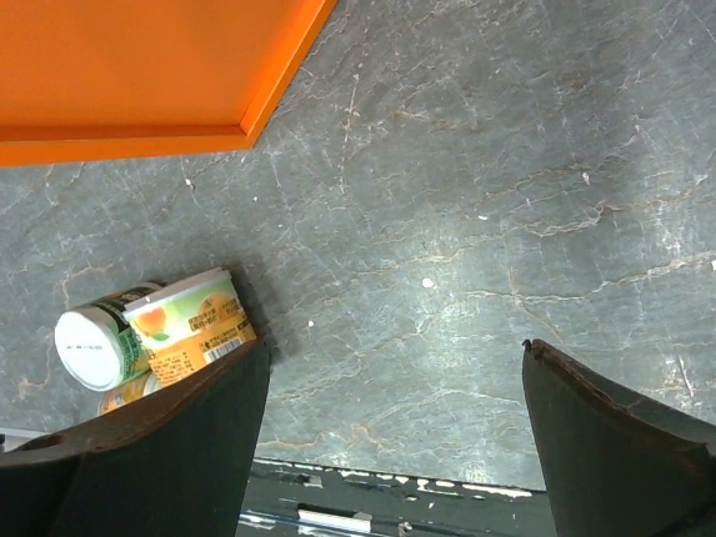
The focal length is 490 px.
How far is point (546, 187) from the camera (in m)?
0.266
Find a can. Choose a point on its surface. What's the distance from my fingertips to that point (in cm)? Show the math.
Where the fingertips would meet: pixel (393, 356), depth ~ 14.9 cm
Can: pixel (98, 349), depth ~ 34.6 cm
Forward = object depth - fingertip depth = 34.6 - 14.9 = 19.7 cm
Right of the fingertips ~ -21.4 cm
Down from the fingertips ~ 1.7 cm
Total distance = sqrt(forward**2 + right**2 + down**2) = sqrt(19.7**2 + (-21.4)**2 + 1.7**2) = 29.1 cm
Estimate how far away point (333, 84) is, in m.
0.293
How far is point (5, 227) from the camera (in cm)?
45.7
